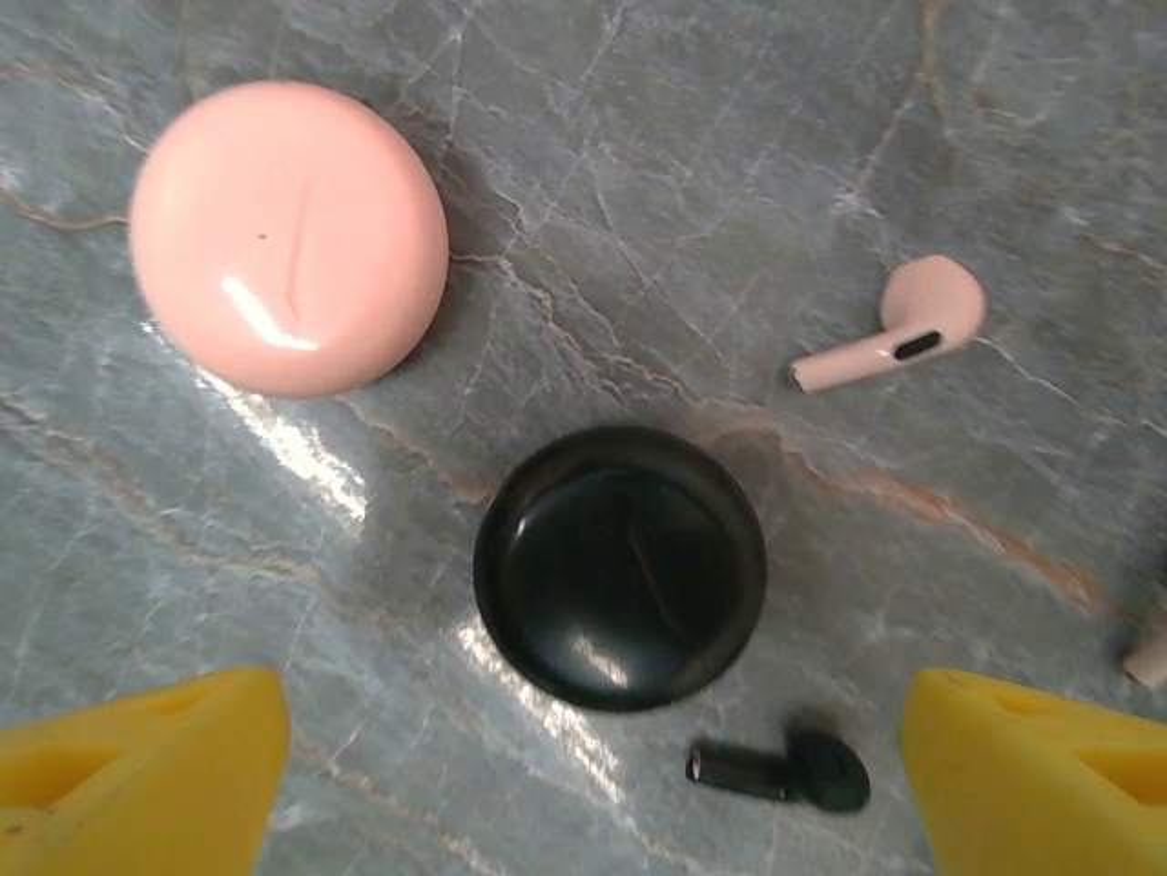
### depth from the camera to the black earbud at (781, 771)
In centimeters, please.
Around 13.6 centimeters.

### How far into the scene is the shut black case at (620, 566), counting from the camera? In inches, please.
The depth is 4.5 inches.

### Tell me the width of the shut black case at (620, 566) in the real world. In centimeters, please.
Around 4.8 centimeters across.

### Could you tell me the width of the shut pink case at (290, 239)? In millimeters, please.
49 millimeters or so.

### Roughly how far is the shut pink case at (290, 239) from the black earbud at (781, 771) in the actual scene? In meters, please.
Around 0.128 meters, point to point.

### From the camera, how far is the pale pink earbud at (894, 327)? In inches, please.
Maybe 4.8 inches.

